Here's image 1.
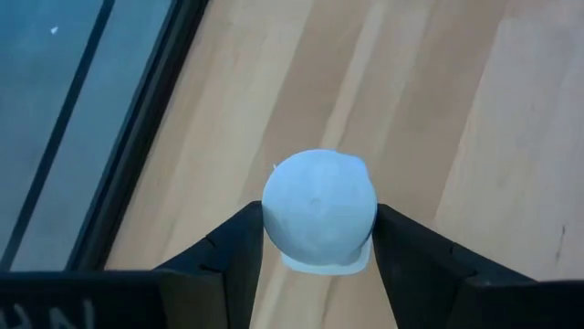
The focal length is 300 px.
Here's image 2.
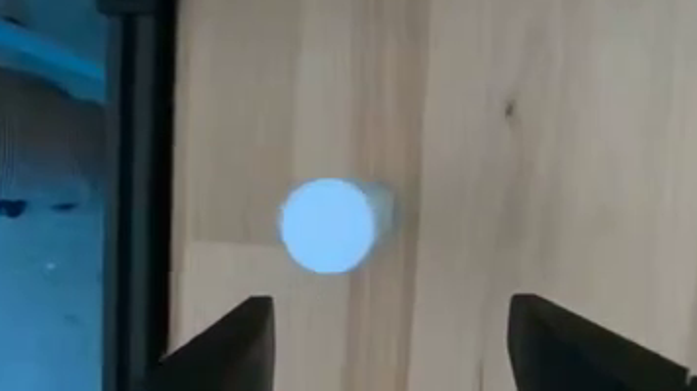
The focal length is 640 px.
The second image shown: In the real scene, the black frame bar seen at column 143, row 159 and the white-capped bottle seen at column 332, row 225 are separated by 0.109 m, point to point.
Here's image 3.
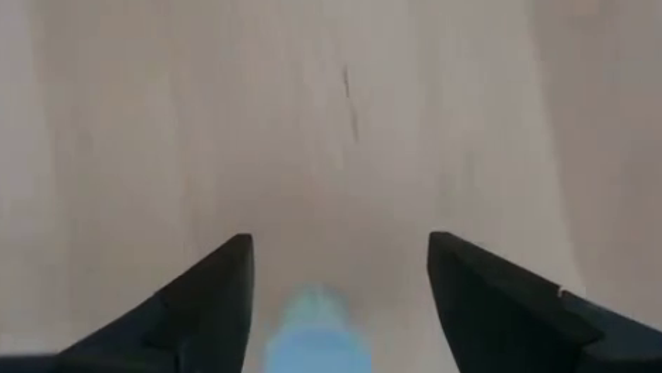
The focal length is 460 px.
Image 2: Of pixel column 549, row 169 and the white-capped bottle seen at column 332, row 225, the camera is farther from pixel column 549, row 169.
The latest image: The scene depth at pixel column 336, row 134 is 0.172 m.
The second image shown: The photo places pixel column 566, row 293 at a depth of 0.218 m.
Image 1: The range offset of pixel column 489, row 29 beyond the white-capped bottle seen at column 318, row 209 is 0.113 m.
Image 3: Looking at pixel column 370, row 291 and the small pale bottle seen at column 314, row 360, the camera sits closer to the small pale bottle seen at column 314, row 360.
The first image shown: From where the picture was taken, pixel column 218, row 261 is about 0.063 m away.
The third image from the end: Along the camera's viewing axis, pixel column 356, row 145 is 0.224 m out.
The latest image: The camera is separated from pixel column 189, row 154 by 0.170 m.
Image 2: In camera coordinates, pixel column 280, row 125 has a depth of 0.238 m.
